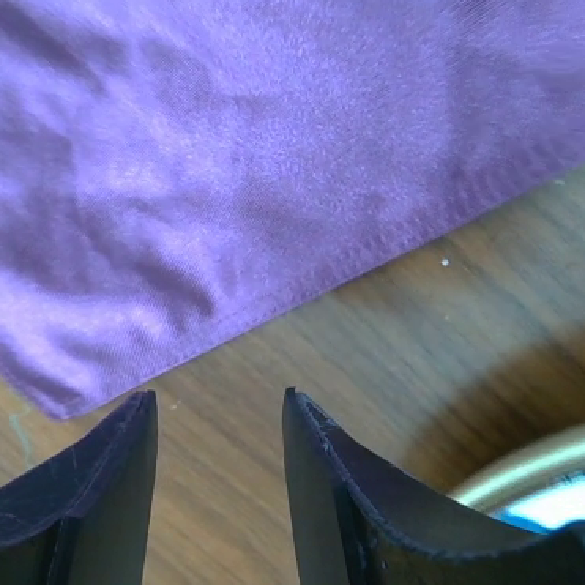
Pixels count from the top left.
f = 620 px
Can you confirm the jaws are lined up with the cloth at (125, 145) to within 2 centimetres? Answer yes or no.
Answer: No.
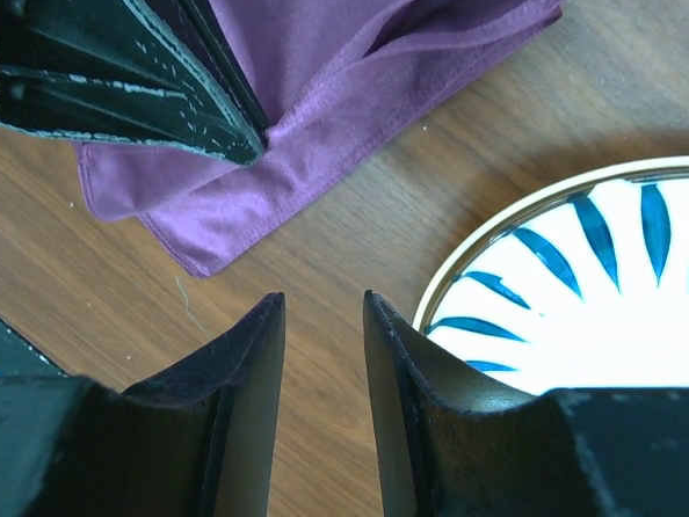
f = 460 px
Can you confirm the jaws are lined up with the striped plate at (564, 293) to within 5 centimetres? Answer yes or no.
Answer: No.
